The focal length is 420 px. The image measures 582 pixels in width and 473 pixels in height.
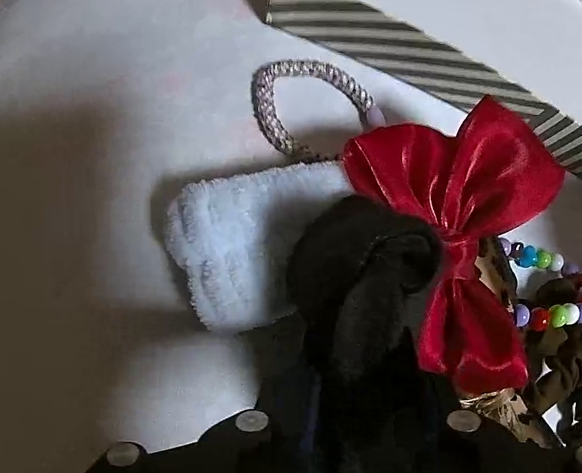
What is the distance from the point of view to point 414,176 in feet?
0.450

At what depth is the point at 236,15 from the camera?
7.65 inches

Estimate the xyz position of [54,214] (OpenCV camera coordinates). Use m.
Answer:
(-0.096, -0.008, 0.151)

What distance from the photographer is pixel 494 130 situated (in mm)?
137

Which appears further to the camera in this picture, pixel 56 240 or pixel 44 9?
pixel 44 9

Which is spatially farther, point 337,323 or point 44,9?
point 44,9

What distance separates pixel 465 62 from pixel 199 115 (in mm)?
123

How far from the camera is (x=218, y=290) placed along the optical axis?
127 millimetres

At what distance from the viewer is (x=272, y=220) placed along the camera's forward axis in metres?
0.131

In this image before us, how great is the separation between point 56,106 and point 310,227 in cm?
13.0

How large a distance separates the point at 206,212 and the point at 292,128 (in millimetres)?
72

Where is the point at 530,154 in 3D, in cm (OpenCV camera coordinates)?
(8.9, -3.1, 13.8)

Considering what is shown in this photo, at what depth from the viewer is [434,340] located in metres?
0.136

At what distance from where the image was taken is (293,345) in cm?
15.5

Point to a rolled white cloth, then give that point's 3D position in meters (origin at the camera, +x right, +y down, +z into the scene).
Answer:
(236,245), at (-0.016, 0.003, 0.127)

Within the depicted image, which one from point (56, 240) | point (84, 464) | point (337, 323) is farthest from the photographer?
point (56, 240)

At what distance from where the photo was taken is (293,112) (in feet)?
0.603

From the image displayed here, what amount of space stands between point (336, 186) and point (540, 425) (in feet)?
0.435

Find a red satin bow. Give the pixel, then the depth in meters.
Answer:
(456,197), 0.138 meters
